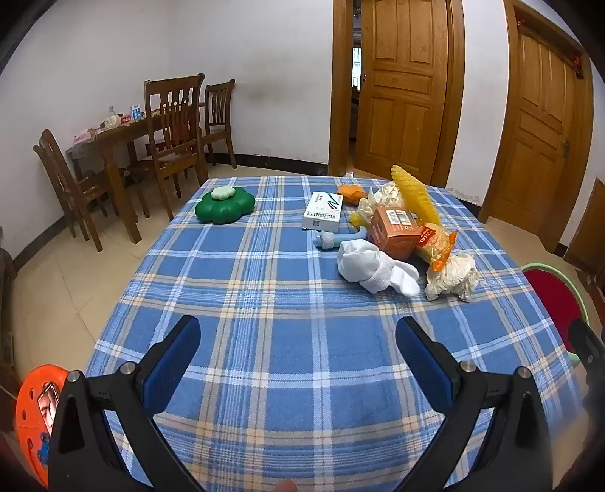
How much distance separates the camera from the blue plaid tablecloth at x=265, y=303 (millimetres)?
It's 222 mm away.

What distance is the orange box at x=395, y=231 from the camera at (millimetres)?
I'd say 231 mm.

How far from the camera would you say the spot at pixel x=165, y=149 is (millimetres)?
It's about 1092 mm away.

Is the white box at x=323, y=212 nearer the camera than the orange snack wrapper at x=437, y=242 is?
Nope

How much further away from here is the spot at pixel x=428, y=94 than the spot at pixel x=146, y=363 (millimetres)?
Something like 1261 mm.

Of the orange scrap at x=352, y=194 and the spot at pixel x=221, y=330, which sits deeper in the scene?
It's the orange scrap at x=352, y=194.

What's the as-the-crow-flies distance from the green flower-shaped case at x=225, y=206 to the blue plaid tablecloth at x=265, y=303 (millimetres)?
My estimate is 173 mm.

